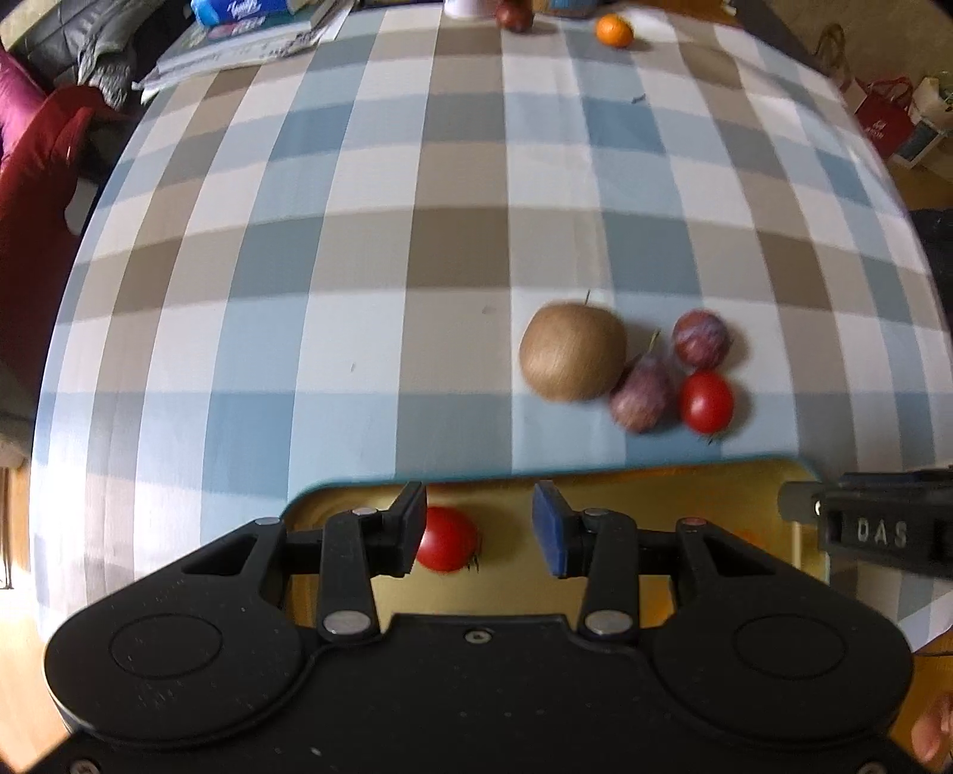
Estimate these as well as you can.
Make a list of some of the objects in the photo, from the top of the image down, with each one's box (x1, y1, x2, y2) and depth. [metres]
brown round fruit: [496, 0, 534, 33]; 0.317 m
magazine: [133, 0, 354, 103]; 0.344 m
orange fruit: [595, 13, 634, 48]; 0.315 m
brown round fruit: [519, 302, 626, 402]; 0.209 m
purple fig: [672, 309, 731, 370]; 0.225 m
purple fig: [609, 332, 676, 433]; 0.218 m
red tomato: [679, 371, 734, 435]; 0.219 m
yellow tray: [286, 458, 827, 628]; 0.223 m
red tomato: [416, 506, 479, 573]; 0.202 m

